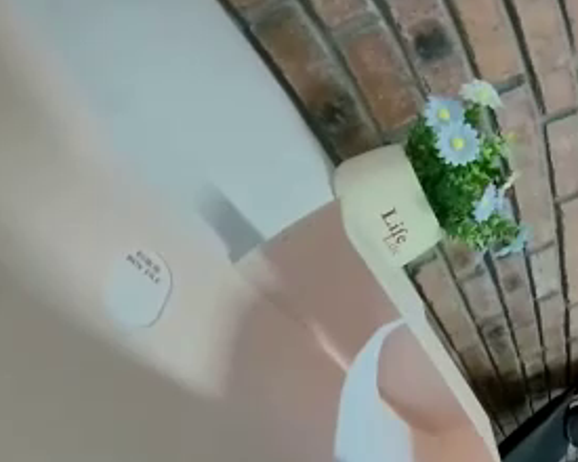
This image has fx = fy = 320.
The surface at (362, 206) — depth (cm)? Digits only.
30.3

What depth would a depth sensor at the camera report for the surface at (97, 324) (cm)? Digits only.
8.4

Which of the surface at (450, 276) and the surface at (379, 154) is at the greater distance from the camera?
surface at (450, 276)

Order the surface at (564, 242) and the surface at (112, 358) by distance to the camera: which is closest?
surface at (112, 358)

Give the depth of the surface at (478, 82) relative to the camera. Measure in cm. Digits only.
24.2

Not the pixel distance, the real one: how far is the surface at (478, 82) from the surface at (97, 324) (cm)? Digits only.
29.5

